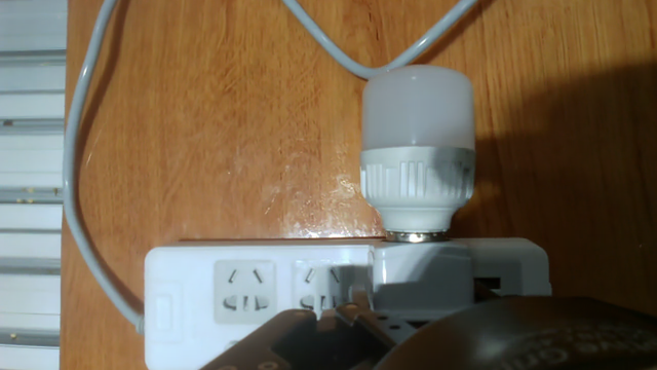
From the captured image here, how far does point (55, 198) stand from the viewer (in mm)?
298

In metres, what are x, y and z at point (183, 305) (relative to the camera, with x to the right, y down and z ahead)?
(-0.082, 0.064, 0.252)

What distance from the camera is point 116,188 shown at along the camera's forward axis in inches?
11.53

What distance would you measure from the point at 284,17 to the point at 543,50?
154 millimetres

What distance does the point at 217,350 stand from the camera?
0.250 metres

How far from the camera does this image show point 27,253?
0.979 ft

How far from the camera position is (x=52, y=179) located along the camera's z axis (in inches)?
11.76

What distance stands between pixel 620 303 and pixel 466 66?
0.159 metres

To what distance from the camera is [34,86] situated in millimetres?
302

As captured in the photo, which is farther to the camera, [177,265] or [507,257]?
[177,265]

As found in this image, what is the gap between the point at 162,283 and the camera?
254 mm

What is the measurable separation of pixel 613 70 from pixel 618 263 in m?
0.109

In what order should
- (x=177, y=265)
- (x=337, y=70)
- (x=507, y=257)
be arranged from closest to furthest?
(x=507, y=257) < (x=177, y=265) < (x=337, y=70)

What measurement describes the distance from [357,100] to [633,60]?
159 mm

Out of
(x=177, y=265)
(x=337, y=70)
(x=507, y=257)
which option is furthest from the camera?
(x=337, y=70)

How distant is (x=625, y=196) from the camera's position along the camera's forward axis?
10.33 inches

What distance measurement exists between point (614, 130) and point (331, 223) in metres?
0.170

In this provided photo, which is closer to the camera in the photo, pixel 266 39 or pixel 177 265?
pixel 177 265

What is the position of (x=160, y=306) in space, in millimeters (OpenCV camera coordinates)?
(-95, 65, 253)

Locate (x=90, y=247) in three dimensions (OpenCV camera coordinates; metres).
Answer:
(-0.153, 0.038, 0.292)

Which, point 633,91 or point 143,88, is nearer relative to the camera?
point 633,91

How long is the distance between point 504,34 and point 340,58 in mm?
97

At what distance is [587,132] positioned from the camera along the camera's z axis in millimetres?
266
